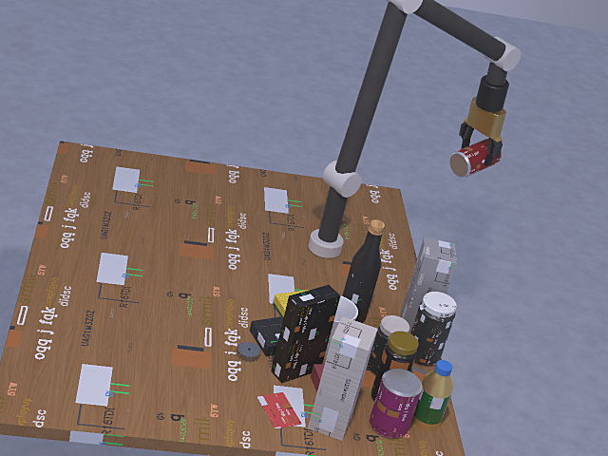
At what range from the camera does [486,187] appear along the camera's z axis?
472.2 cm

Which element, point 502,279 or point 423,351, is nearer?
point 423,351

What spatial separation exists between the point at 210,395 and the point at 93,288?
0.367 meters

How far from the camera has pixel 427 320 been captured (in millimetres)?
2123

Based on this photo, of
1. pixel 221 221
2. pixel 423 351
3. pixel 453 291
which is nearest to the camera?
pixel 423 351

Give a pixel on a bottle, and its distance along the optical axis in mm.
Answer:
(365, 271), 2179 mm

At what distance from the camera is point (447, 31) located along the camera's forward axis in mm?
2294

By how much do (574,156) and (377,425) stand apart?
3.439 meters

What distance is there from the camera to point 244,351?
209.2 centimetres

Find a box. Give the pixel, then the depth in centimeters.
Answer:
[267,333], 212.8 centimeters

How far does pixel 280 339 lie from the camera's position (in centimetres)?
202.7

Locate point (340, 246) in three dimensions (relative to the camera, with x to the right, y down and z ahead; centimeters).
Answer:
(8.2, 4.1, 243.0)

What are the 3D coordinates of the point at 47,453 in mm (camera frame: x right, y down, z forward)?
(-698, 615, 2969)

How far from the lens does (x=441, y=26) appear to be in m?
2.263

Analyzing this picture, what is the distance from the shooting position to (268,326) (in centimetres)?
214.8

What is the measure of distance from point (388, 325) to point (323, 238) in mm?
396

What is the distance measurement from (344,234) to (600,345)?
5.677 ft

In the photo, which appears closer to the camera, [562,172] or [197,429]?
[197,429]

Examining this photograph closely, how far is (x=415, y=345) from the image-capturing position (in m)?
1.994
